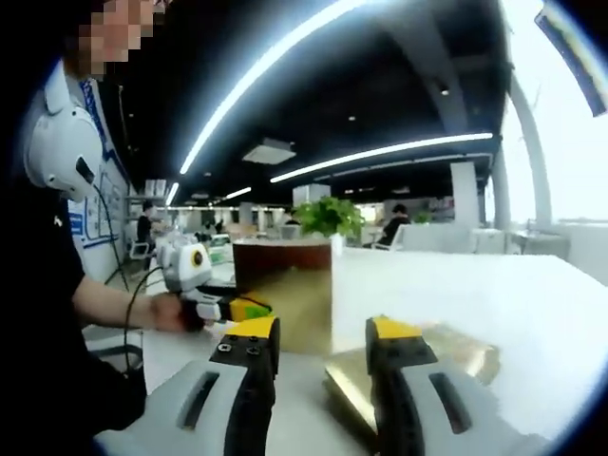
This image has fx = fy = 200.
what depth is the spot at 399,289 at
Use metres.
0.486 m
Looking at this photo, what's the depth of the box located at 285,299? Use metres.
0.230 m
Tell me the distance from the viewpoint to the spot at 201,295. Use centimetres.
23.3 cm
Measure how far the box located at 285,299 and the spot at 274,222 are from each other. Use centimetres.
485.4 cm
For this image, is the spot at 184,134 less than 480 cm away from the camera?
yes
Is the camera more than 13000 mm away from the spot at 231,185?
no
